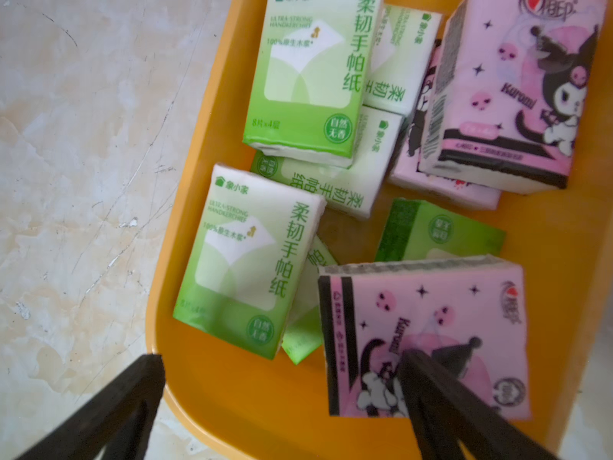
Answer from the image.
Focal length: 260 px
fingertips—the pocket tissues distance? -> My estimate: 4.6 cm.
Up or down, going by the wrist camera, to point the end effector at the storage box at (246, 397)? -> Nudge it down.
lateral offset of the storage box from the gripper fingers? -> For the storage box: 1.7 cm to the left.
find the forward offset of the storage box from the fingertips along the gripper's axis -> Roughly 1.9 cm ahead of the tips.
